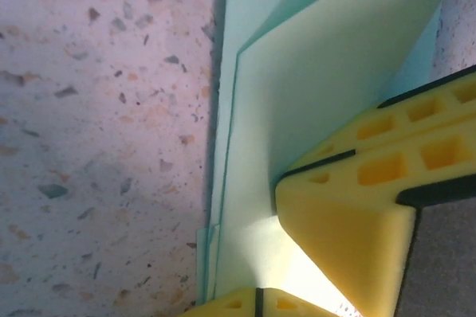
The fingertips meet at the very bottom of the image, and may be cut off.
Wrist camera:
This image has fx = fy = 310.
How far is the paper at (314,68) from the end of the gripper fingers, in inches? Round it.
About 3 in
